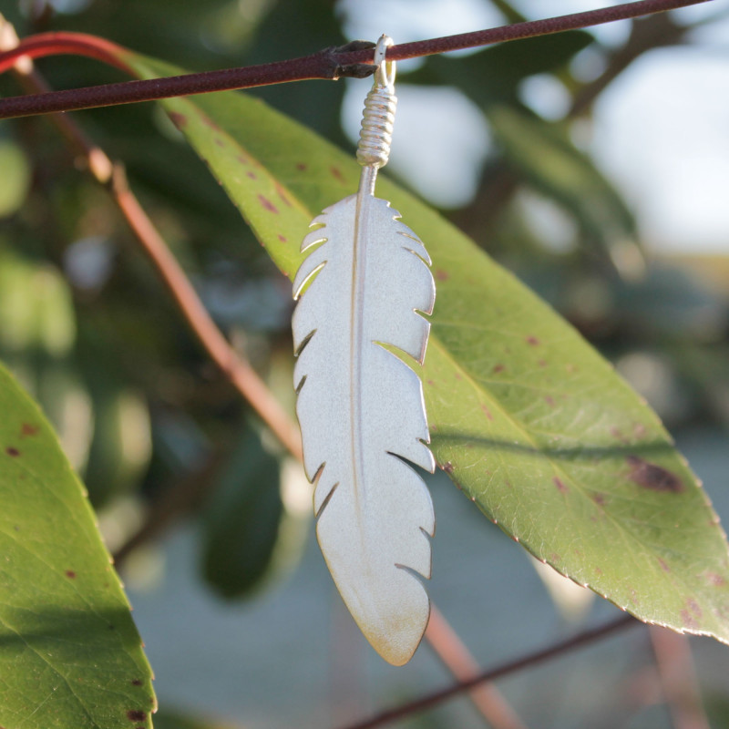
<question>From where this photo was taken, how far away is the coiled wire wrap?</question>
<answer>4.1 in</answer>
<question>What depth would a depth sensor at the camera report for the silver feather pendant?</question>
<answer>4.0 in</answer>
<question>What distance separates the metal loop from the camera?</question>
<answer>4.0 in</answer>
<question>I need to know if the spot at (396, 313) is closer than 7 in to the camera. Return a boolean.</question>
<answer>true</answer>
